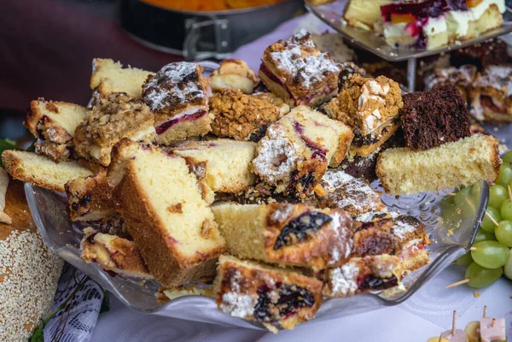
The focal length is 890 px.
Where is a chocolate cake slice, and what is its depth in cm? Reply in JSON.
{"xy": [434, 117], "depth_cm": 68.8}
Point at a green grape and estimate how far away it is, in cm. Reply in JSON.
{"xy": [490, 254], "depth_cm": 65.1}
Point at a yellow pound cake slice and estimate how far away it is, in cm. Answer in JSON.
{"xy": [165, 212], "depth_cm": 59.4}
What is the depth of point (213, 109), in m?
0.697
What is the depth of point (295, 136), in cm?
65.9
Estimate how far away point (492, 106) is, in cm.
85.9
